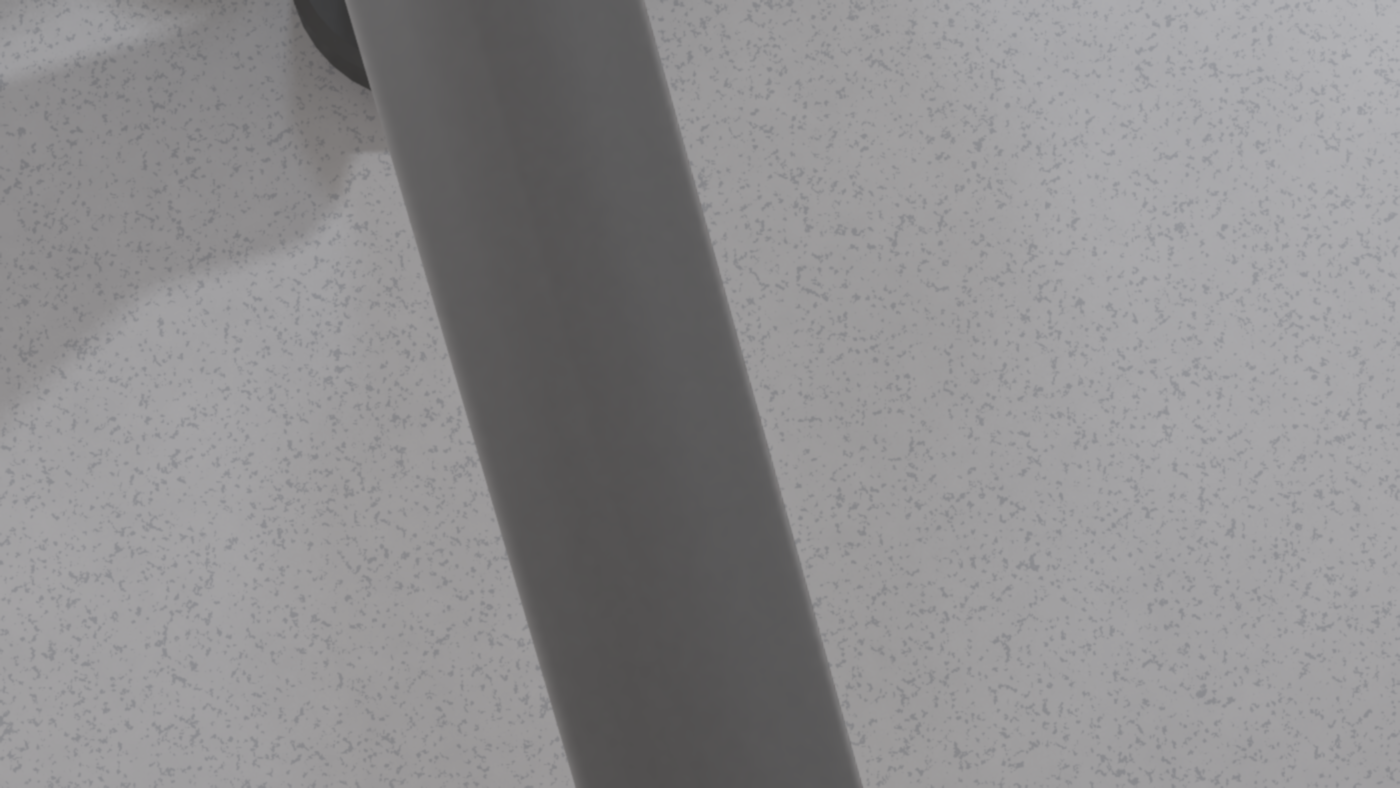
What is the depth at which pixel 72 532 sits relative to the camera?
1315 mm

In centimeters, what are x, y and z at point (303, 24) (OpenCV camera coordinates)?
(-12.0, -11.2, 132.7)

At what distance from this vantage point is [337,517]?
4.318ft

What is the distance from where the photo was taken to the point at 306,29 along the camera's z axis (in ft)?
4.356

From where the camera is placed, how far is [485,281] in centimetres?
76.3

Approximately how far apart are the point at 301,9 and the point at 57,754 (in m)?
0.233

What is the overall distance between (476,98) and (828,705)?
5.09 inches

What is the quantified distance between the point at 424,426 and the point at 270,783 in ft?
0.381

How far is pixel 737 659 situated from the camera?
77.6 centimetres

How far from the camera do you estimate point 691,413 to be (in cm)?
76.9

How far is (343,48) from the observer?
4.283 feet

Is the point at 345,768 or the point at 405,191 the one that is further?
the point at 345,768

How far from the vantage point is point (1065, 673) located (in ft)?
4.295

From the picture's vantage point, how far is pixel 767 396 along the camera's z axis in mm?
1322

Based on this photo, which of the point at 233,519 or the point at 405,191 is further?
the point at 233,519

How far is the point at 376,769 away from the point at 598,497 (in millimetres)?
550

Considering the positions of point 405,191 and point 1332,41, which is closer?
point 405,191

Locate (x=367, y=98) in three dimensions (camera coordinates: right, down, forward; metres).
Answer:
(-0.101, -0.090, 1.337)

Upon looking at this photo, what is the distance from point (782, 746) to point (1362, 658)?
0.559 meters

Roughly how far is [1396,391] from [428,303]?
0.293m

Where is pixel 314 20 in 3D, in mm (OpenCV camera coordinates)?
(-115, -111, 1307)
